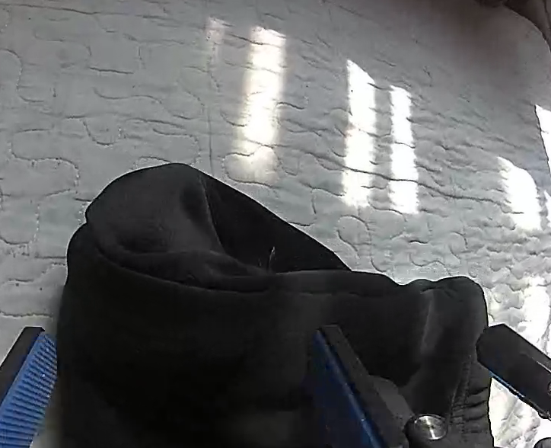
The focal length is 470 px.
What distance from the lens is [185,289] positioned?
5.24 inches

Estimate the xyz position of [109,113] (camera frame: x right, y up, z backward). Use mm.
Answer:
(-73, 50, -198)

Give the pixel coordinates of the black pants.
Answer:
[227,360]

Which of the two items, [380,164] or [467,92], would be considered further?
[467,92]

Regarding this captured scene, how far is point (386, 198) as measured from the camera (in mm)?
285

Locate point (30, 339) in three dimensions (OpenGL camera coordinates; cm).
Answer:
(-5.7, -2.8, -9.7)

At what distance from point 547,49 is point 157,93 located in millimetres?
636

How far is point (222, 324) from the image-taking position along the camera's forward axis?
13.6 centimetres

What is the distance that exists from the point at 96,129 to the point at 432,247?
0.718 ft

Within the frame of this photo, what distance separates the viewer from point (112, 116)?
0.198 m

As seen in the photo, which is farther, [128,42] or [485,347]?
[128,42]

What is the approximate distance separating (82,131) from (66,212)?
3.8 centimetres

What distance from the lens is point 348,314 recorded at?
16.4cm

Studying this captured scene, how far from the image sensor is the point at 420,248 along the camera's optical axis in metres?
0.292

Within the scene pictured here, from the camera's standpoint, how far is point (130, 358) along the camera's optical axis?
138mm

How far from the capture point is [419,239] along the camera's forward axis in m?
0.294

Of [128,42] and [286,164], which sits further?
[286,164]

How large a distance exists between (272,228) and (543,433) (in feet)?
1.127
